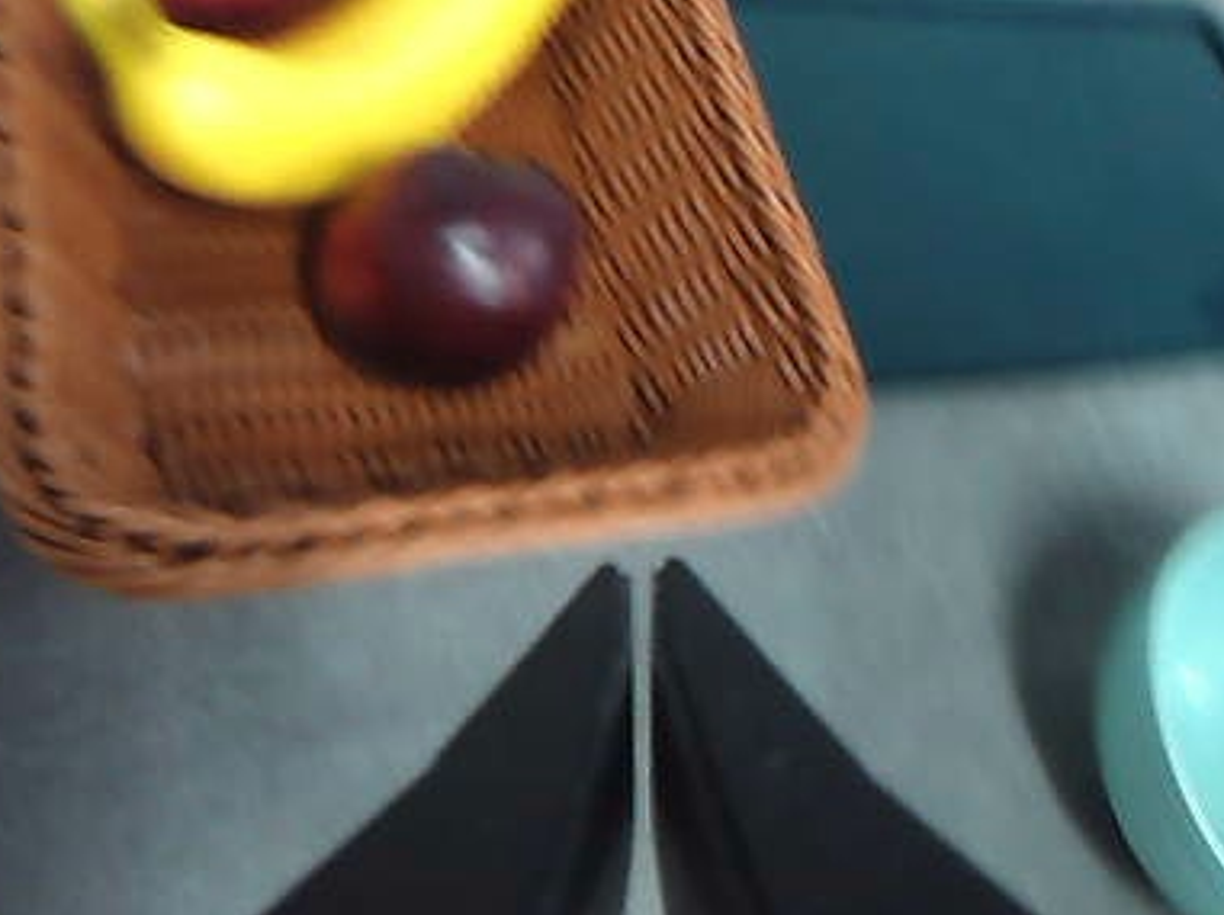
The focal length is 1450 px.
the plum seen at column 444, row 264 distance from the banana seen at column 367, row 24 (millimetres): 82
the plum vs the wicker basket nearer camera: plum
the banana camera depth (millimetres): 375
